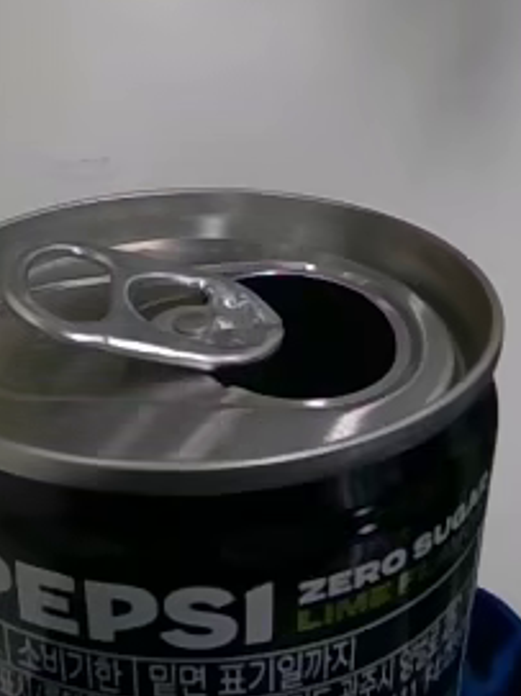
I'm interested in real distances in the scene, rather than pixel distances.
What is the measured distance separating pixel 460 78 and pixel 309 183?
0.483 feet

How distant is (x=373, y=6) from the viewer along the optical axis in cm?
52.6

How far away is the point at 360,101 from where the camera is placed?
1.596 feet

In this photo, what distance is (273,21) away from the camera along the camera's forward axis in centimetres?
47.8

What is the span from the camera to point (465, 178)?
0.503 metres

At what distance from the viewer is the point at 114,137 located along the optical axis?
396 mm

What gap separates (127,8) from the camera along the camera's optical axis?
0.432 metres

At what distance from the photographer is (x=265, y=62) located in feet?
1.519

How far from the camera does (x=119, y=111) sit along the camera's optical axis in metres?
0.404

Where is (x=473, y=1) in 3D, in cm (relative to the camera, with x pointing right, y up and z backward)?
(12.5, 20.3, -58.0)

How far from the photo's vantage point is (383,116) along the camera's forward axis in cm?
49.0

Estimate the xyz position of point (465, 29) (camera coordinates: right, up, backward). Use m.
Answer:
(0.116, 0.181, -0.563)

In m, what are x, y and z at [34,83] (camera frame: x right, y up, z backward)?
(-0.089, 0.105, -0.388)
